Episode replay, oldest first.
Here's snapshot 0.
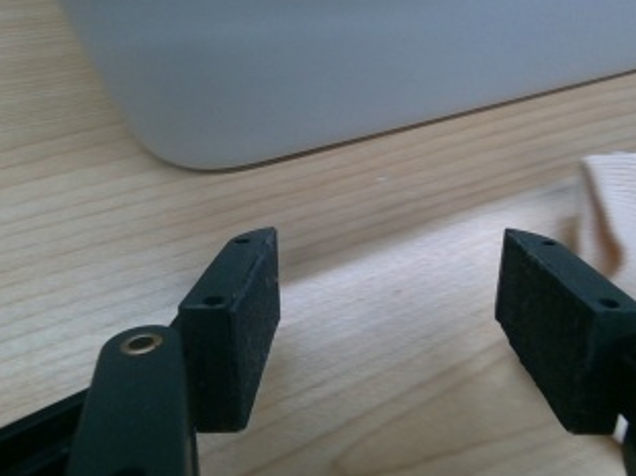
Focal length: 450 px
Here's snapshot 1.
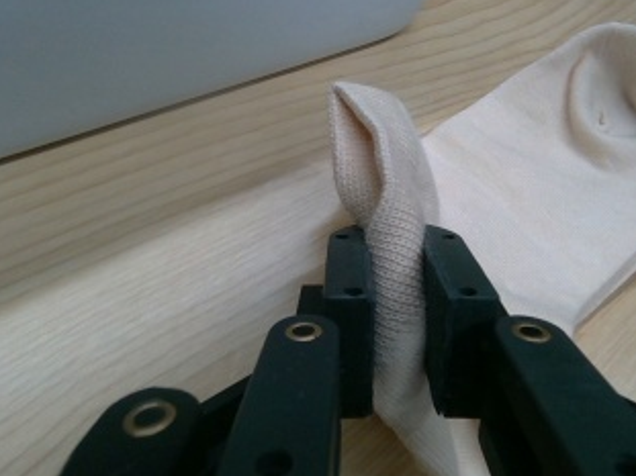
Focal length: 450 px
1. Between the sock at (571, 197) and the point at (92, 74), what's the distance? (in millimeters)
about 161 mm
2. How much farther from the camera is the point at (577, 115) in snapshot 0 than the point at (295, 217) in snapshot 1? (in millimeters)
26 mm
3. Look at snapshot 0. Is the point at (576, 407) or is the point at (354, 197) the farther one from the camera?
the point at (354, 197)
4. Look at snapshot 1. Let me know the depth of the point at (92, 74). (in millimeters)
about 126 mm
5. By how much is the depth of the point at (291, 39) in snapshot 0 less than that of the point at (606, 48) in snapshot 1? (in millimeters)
52 mm
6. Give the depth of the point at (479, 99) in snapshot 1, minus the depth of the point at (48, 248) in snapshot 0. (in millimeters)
59 mm
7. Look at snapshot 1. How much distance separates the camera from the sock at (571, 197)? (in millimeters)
about 157 mm
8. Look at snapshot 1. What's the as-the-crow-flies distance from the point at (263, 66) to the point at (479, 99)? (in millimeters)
about 95 mm
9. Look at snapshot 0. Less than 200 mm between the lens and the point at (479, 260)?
yes
